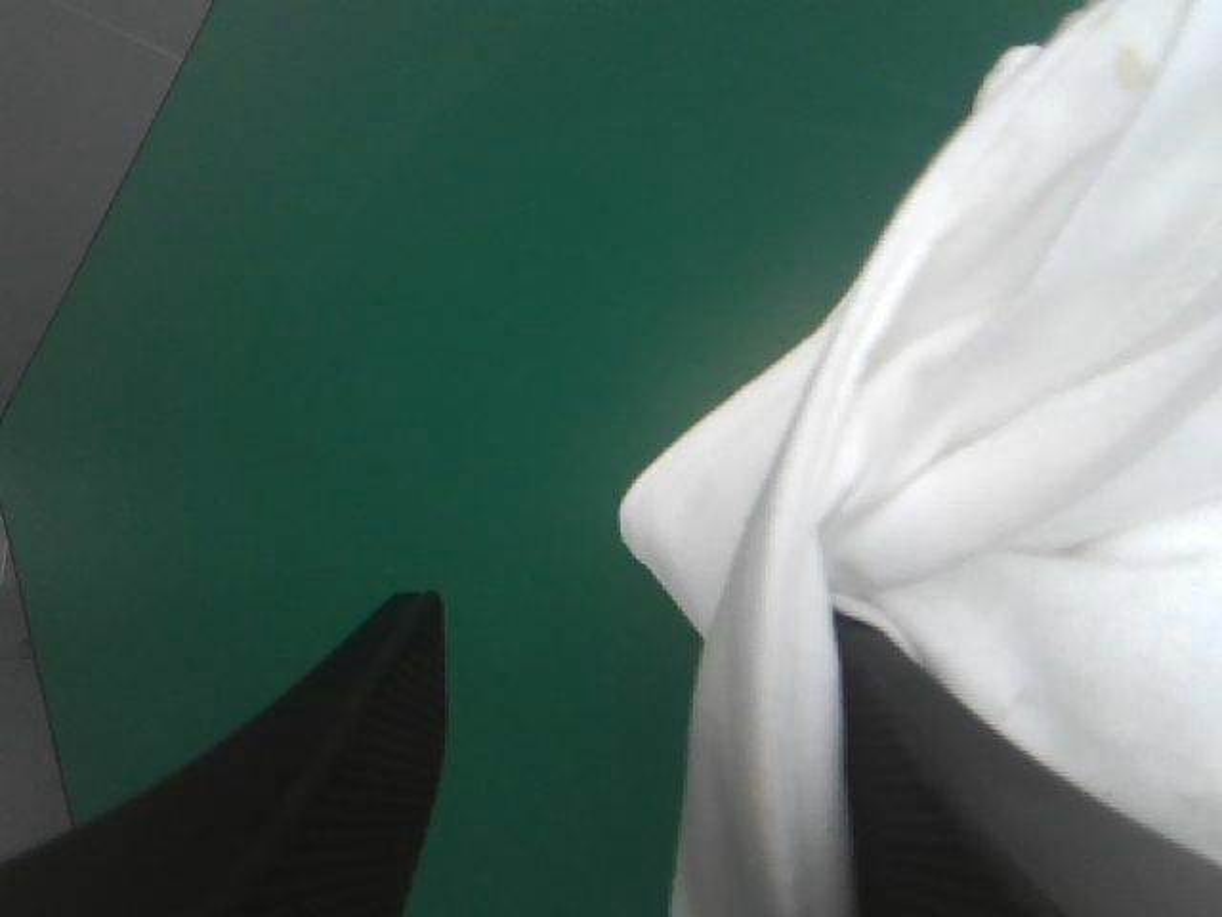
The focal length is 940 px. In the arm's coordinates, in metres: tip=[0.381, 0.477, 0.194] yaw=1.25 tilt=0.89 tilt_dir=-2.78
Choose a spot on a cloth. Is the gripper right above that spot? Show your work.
Cloth: pixel (1024, 472)
Where the gripper would land: (883, 677)
Gap right in the image ≈ 0.040 m
Gap up in the image ≈ 0.030 m
Image right, in the arm's axes = (cos(yaw), sin(yaw)) = (cos(1.25), sin(1.25)) = (0.315, 0.949)
Image up, in the arm's axes = (-sin(yaw), cos(yaw)) = (-0.949, 0.315)
Move = gap right * image right + gap up * image up = 0.040 * (0.315, 0.949) + 0.030 * (-0.949, 0.315) = (-0.016, 0.047) m
Goal = tip + move = (0.381, 0.477) + (-0.016, 0.047) = (0.365, 0.524) m
Length of the move = sqrt((-0.016)^2 + 0.047^2) = 0.050 m
Lined up (within 0.02 m)? 0.050 >= 0.02, so no
